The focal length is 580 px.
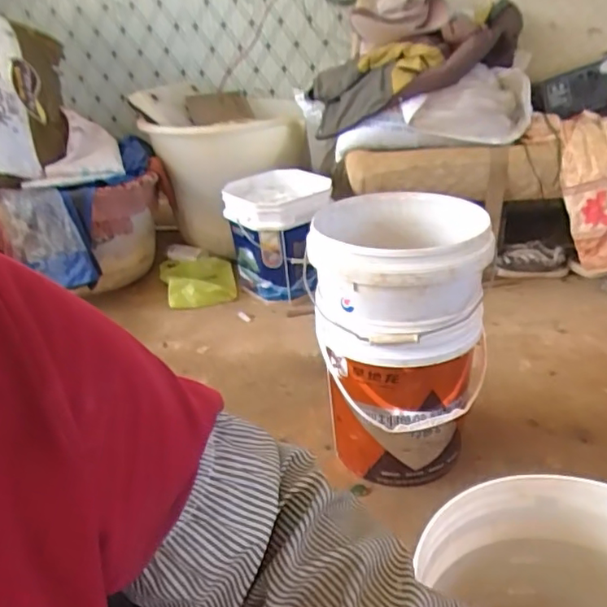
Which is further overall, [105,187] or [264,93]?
[264,93]

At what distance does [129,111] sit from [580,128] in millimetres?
1656

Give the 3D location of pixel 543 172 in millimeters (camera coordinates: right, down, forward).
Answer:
(656, -360, 1576)

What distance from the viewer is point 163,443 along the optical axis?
275 millimetres

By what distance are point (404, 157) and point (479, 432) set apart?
78.6 cm

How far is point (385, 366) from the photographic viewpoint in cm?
96.7

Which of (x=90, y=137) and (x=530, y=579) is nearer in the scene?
(x=530, y=579)

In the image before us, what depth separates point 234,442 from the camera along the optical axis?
34.8cm

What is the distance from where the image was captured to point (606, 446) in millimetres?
1152

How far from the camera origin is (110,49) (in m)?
2.18

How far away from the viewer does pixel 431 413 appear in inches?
39.71

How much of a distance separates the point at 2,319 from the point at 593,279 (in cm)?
184.0

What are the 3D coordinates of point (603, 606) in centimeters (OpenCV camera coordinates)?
(34.6, 35.0, 66.5)

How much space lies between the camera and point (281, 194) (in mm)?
1780

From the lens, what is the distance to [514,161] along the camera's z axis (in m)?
1.51

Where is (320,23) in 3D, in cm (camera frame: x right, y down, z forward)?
(6.1, -97.8, 200.9)

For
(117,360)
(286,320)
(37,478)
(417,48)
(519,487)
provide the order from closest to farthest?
1. (37,478)
2. (117,360)
3. (519,487)
4. (417,48)
5. (286,320)

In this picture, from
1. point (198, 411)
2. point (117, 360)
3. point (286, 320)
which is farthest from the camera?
point (286, 320)

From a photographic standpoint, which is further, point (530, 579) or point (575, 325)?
point (575, 325)

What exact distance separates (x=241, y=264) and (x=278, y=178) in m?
0.29

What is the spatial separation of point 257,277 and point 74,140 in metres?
0.69

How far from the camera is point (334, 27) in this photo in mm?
1975

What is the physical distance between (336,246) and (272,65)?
1.42 m
